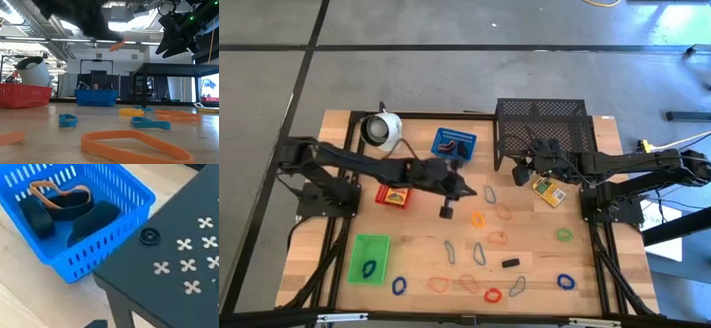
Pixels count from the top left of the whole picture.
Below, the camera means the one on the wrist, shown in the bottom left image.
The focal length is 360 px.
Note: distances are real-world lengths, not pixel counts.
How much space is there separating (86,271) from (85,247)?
0.04m

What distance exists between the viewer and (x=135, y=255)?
15.7cm

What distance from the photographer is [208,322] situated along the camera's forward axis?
131 mm

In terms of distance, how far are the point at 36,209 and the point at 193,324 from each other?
0.915 feet

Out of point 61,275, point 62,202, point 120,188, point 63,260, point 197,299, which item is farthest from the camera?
point 62,202

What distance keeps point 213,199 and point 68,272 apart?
18.0 centimetres

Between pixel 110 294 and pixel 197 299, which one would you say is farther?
pixel 110 294

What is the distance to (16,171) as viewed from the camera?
1.291 ft

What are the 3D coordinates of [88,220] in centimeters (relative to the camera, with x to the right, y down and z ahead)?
(-2.0, -2.4, 35.9)

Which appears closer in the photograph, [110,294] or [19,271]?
[110,294]

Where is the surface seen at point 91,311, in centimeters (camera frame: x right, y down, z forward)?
(-1.5, 6.0, 31.9)

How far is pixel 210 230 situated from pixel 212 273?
0.02m

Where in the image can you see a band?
(60,205)

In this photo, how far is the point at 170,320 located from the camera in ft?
0.44

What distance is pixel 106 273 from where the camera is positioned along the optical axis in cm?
15.5

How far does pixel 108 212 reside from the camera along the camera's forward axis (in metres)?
0.36

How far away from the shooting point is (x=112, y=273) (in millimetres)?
154

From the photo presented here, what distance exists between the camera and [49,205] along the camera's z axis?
388 mm
